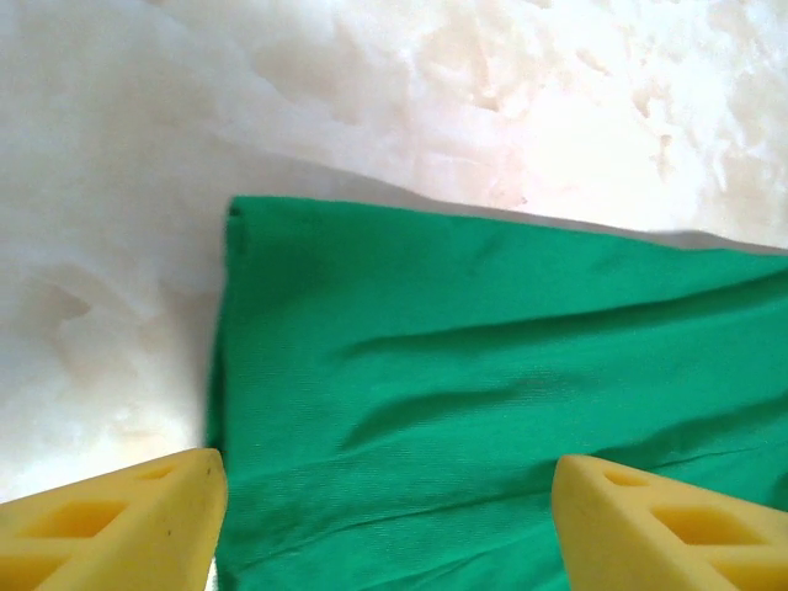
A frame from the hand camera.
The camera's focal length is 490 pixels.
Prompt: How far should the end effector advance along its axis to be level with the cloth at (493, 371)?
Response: 7.6cm

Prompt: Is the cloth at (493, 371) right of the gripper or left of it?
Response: right

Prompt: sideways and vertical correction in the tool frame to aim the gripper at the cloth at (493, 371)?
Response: right: 3.7cm, down: 2.7cm

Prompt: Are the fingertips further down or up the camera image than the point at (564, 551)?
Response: up

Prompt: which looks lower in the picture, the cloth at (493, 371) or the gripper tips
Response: the gripper tips

